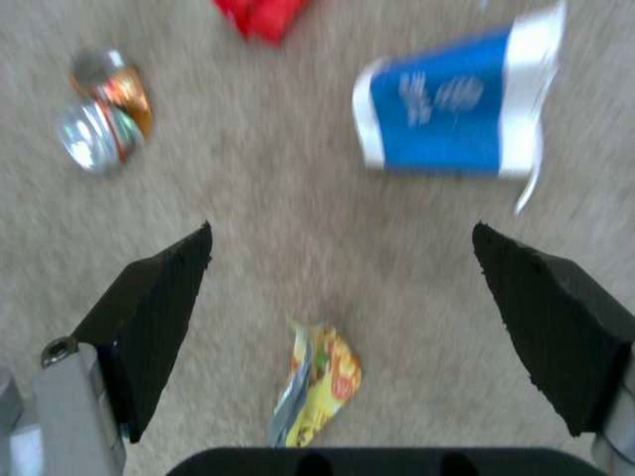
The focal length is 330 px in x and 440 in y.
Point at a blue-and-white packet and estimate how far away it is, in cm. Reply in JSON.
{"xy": [456, 119], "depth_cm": 19.6}
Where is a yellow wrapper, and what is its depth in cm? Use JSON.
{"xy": [317, 383], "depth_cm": 22.7}
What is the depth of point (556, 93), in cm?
22.2
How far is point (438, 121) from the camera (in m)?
0.20
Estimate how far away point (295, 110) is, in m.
0.28
